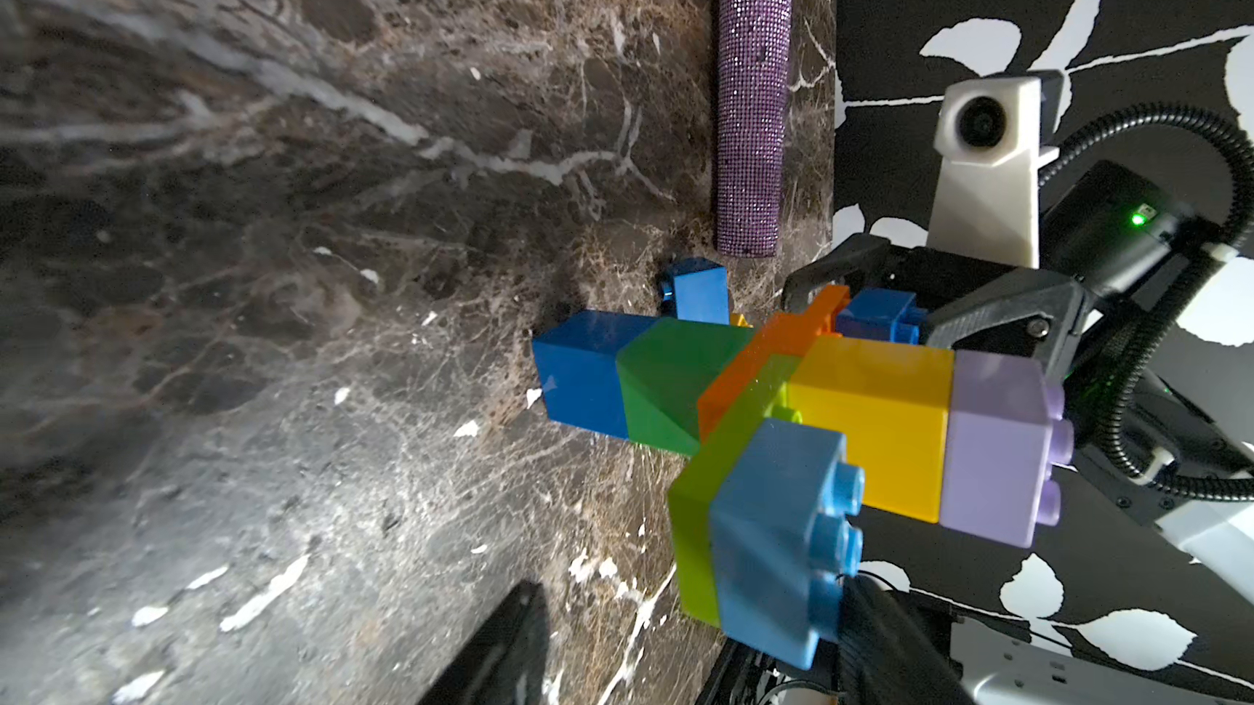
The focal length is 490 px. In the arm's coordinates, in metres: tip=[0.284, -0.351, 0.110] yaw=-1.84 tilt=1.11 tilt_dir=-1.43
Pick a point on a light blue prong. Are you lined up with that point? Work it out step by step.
Light blue prong: pixel (778, 539)
Going straight down, the gripper lands at: (397, 493)
Gap right in the picture ≈ 0.002 m
Gap up in the picture ≈ 0.014 m (measured parallel to the ground, though from here the point appears below the landing spot)
Picture right, in the arm's axes = (cos(yaw), sin(yaw)) = (cos(-1.84), sin(-1.84)) = (-0.266, -0.964)
Picture up, in the arm's axes = (-sin(yaw), cos(yaw)) = (0.964, -0.266)
Move = gap right × picture right + gap up × picture up = 0.002 × (-0.266, -0.964) + 0.014 × (0.964, -0.266) = (0.013, -0.006) m
Target = tip + move = (0.284, -0.351) + (0.013, -0.006) = (0.297, -0.357) m
Length of the move = √(0.013² + (-0.006)²) = 0.014 m
Lined up (within 0.02 m)? 0.014 < 0.02, so yes
